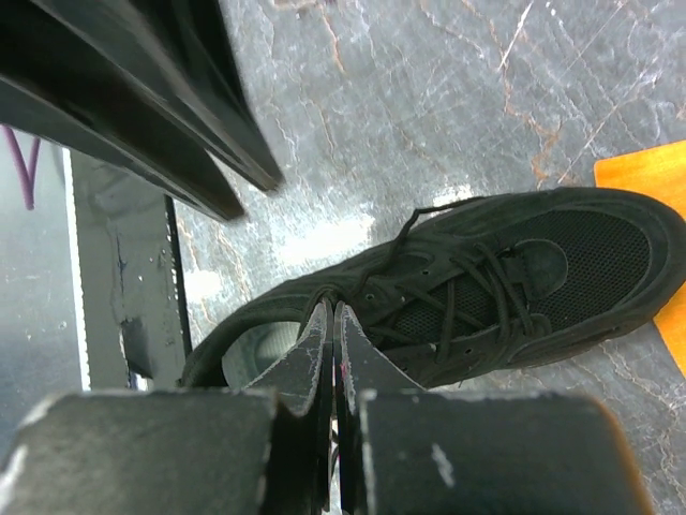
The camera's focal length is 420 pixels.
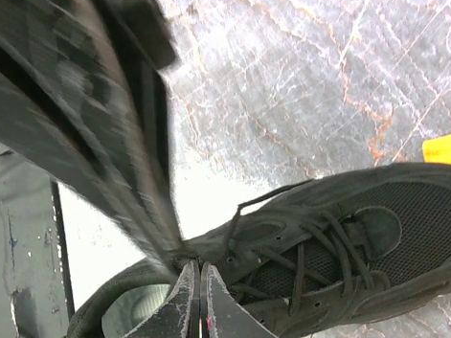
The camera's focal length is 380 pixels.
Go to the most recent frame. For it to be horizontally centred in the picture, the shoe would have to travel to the left.
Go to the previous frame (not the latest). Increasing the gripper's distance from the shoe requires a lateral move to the left.
